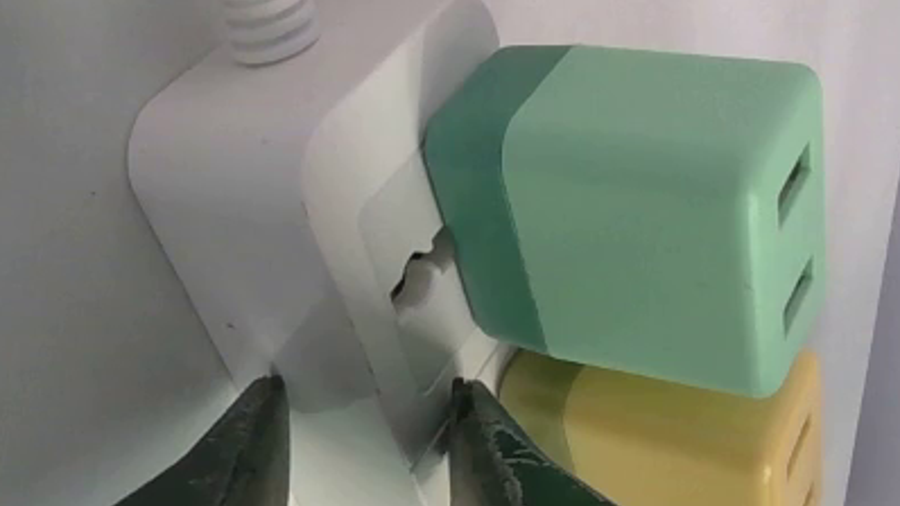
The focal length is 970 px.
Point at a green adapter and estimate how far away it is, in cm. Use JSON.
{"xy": [622, 161], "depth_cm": 11.3}
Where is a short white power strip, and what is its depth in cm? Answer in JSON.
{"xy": [277, 172], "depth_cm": 11.5}
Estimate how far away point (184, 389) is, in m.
0.145
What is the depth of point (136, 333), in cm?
13.6
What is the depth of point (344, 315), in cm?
12.4
